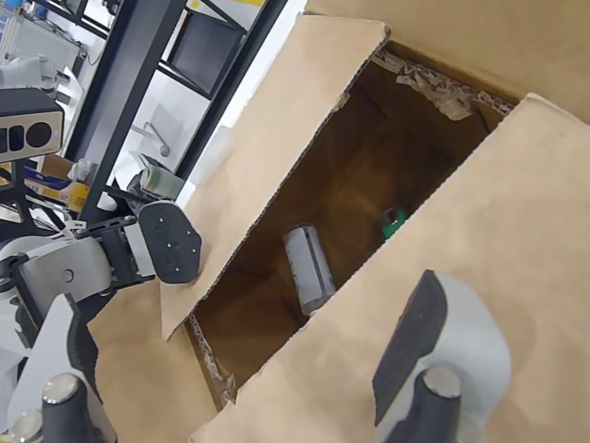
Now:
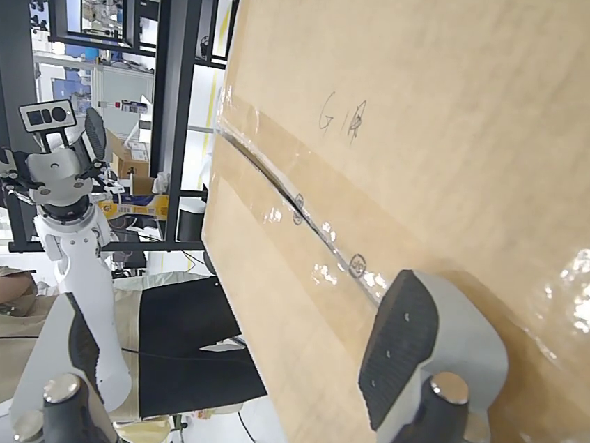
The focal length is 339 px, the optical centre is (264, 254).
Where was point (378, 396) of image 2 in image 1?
on the gripper
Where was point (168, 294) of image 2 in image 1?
hidden
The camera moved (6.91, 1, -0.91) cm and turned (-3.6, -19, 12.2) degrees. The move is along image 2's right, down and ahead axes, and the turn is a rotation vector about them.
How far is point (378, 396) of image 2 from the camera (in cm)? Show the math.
Match in image 1: it moves with the camera, so can't triangulate
Depth ≈ 8.8 cm
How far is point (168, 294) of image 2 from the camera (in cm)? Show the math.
Match in image 1: hidden, so can't triangulate
Depth ≈ 84.8 cm
